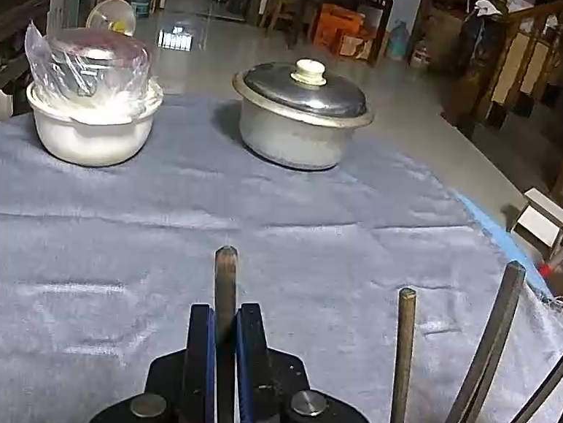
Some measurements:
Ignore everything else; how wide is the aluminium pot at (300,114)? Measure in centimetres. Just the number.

19.9

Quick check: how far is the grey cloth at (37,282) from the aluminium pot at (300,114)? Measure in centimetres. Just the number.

40.2

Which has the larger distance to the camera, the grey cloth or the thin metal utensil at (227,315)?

grey cloth

